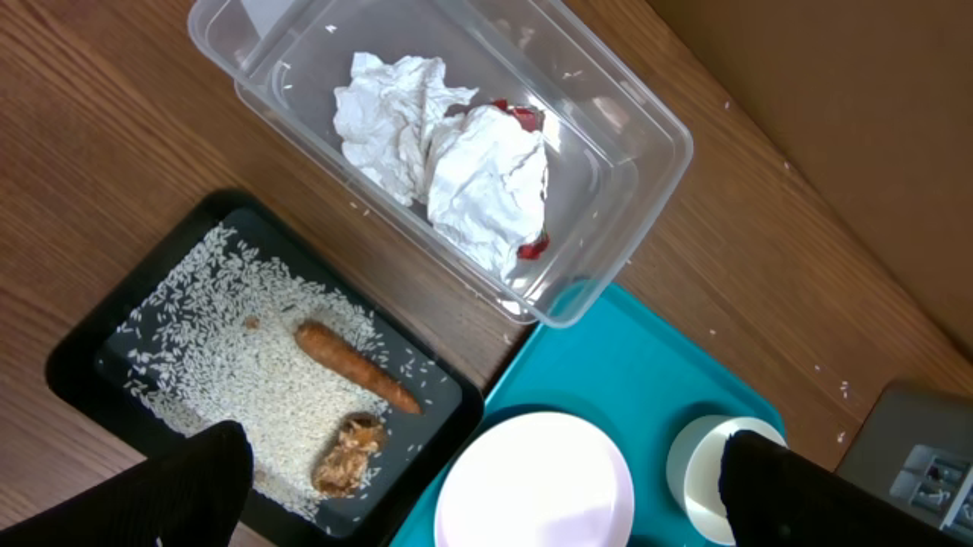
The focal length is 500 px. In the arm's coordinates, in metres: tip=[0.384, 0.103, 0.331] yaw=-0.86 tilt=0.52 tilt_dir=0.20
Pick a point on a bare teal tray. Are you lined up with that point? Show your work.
Bare teal tray: pixel (613, 371)
Where the gripper would land: (379, 311)
Gap right in the image ≈ 0.220 m
Gap up in the image ≈ -0.059 m
Image right, in the arm's axes = (cos(yaw), sin(yaw)) = (cos(-0.86), sin(-0.86)) = (0.652, -0.758)
Image up, in the arm's axes = (-sin(yaw), cos(yaw)) = (0.758, 0.652)
Move = gap right × image right + gap up × image up = 0.220 × (0.652, -0.758) + (-0.059) × (0.758, 0.652) = (0.099, -0.205) m
Goal = tip + move = (0.384, 0.103) + (0.099, -0.205) = (0.483, -0.102) m
Distance to move = √(0.099² + (-0.205)²) = 0.228 m
Lined up (within 0.02 m)? 0.228 ≥ 0.02, so no
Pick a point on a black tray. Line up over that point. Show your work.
Black tray: pixel (85, 363)
Where the gripper would land: (379, 311)
Gap right in the image ≈ -0.213 m
Gap up in the image ≈ -0.038 m
Image right, in the arm's axes = (cos(yaw), sin(yaw)) = (cos(-0.86), sin(-0.86)) = (0.652, -0.758)
Image up, in the arm's axes = (-sin(yaw), cos(yaw)) = (0.758, 0.652)
Move = gap right × image right + gap up × image up = -0.213 × (0.652, -0.758) + (-0.038) × (0.758, 0.652) = (-0.168, 0.137) m
Goal = tip + move = (0.384, 0.103) + (-0.168, 0.137) = (0.216, 0.240) m
Distance to move = √((-0.168)² + 0.137²) = 0.217 m
Lined up already (within 0.02 m)? 0.217 ≥ 0.02, so no
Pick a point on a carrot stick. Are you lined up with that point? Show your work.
Carrot stick: pixel (323, 344)
Where the gripper would land: (379, 311)
Gap right in the image ≈ -0.044 m
Gap up in the image ≈ -0.023 m
Image right, in the arm's axes = (cos(yaw), sin(yaw)) = (cos(-0.86), sin(-0.86)) = (0.652, -0.758)
Image up, in the arm's axes = (-sin(yaw), cos(yaw)) = (0.758, 0.652)
Move = gap right × image right + gap up × image up = -0.044 × (0.652, -0.758) + (-0.023) × (0.758, 0.652) = (-0.046, 0.018) m
Goal = tip + move = (0.384, 0.103) + (-0.046, 0.018) = (0.338, 0.121) m
Distance to move = √((-0.046)² + 0.018²) = 0.049 m
Lined up (within 0.02 m)? 0.049 ≥ 0.02, so no
